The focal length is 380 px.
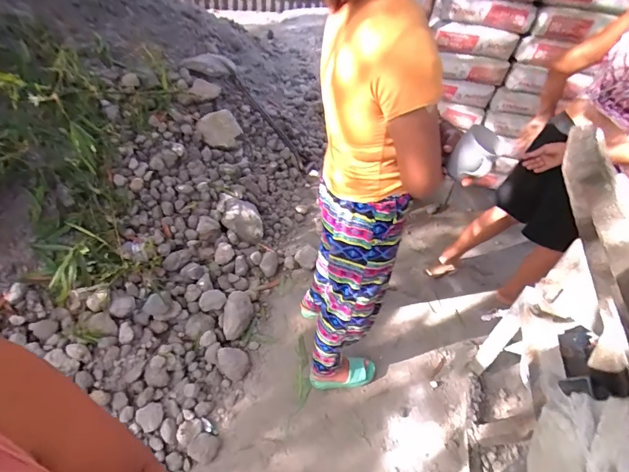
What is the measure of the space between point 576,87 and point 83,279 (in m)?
1.983

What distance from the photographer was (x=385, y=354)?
1.571m

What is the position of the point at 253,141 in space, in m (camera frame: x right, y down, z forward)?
(-0.367, -0.566, 2.283)

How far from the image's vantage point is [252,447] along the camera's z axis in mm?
1292

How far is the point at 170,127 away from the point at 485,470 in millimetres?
1996

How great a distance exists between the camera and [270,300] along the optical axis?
5.703ft

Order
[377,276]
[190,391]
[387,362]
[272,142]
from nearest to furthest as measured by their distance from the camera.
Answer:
[377,276] → [190,391] → [387,362] → [272,142]

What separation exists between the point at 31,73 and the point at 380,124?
1.757 meters

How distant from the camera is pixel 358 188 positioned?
2.749ft

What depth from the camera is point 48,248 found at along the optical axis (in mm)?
1427

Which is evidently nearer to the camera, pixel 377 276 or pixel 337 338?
pixel 377 276

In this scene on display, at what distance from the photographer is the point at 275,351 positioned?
1.561 m

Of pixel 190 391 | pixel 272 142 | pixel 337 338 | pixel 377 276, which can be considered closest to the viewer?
pixel 377 276

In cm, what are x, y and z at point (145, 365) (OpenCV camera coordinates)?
(-59.9, 45.8, 135.6)

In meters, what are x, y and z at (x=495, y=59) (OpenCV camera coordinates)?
(0.785, -0.765, 1.655)

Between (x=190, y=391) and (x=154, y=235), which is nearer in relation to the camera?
(x=190, y=391)

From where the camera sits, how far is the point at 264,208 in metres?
2.080

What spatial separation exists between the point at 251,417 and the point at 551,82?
5.242ft

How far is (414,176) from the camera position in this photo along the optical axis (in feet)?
2.599

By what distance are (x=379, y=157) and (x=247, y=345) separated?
107.3 cm

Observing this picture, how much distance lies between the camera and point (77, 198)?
1.532 m

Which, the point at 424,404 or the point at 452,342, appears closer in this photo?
the point at 424,404

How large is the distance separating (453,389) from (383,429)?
0.328 metres
